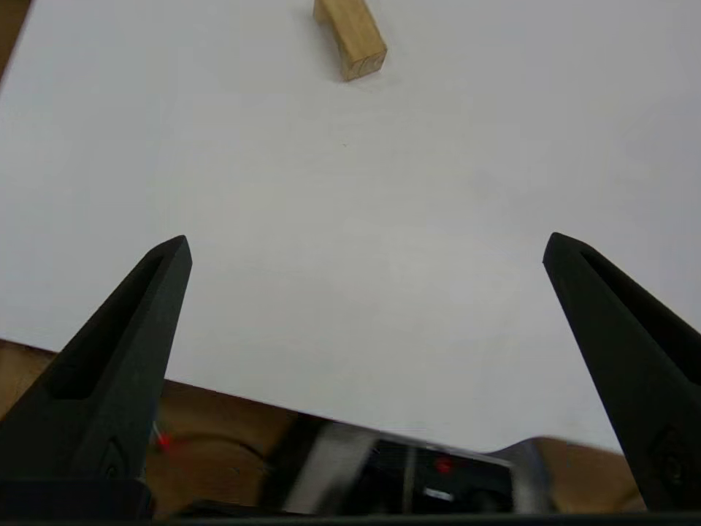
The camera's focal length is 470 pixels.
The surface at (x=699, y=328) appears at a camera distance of 15.5 in.
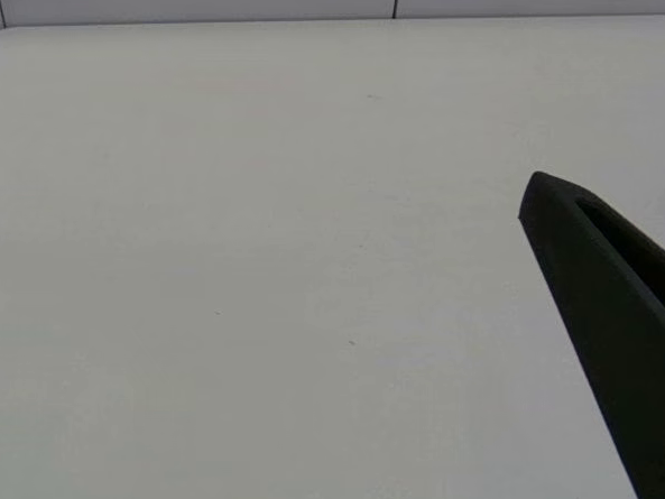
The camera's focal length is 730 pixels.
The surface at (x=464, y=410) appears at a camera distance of 15.7 in.
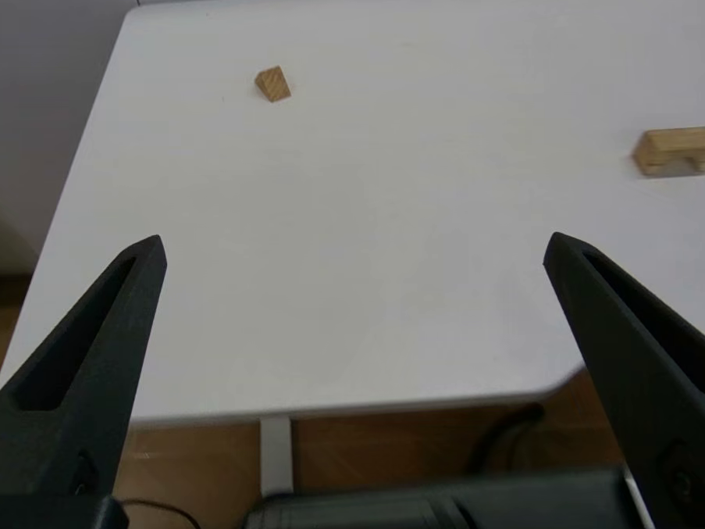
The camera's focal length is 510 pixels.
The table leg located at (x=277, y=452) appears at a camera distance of 36.7 in.
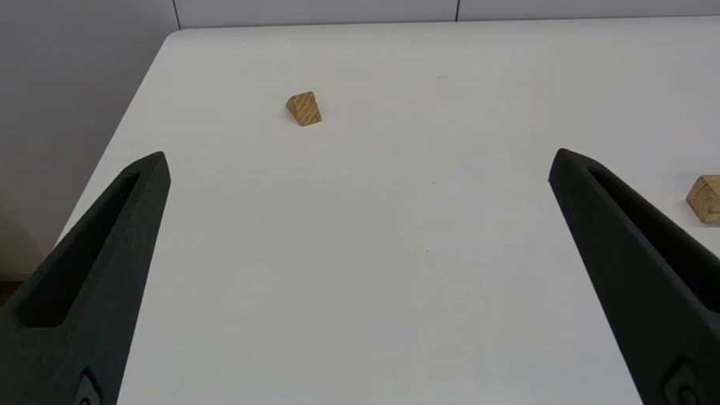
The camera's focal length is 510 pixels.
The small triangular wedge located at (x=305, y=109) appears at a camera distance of 21.3 in.
